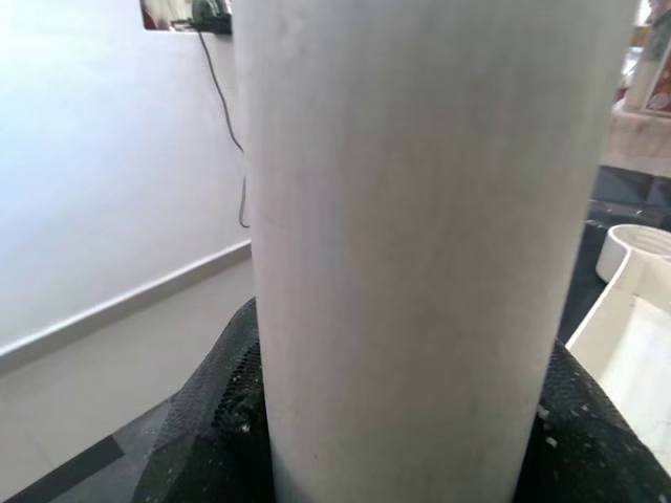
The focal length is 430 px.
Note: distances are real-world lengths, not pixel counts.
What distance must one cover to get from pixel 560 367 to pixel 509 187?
0.036 m

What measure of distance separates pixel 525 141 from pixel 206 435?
0.177 ft

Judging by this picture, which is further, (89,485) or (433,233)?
(89,485)

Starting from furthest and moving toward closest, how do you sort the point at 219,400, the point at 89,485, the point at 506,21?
the point at 89,485, the point at 219,400, the point at 506,21

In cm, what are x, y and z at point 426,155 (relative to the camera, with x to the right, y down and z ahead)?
(0.9, -1.0, 4.6)

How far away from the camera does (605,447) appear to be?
5.7cm

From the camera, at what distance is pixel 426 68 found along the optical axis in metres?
0.042

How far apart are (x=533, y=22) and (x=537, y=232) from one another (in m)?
0.023

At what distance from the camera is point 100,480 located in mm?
852

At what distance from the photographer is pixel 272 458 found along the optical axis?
63mm

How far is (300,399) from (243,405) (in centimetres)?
1.2

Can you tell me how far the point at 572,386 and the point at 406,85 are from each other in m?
0.052

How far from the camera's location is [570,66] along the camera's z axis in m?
0.043

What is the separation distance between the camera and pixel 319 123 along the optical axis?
1.85 inches

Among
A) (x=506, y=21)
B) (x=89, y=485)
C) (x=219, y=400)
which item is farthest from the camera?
(x=89, y=485)

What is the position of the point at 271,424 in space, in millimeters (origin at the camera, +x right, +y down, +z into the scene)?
(-10, 25, 61)

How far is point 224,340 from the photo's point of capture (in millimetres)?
72

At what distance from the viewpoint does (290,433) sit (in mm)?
57

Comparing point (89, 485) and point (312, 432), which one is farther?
point (89, 485)

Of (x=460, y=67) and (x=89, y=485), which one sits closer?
(x=460, y=67)

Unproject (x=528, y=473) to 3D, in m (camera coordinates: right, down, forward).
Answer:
(0.028, 0.033, 0.062)

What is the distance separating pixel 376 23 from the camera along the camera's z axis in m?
0.042
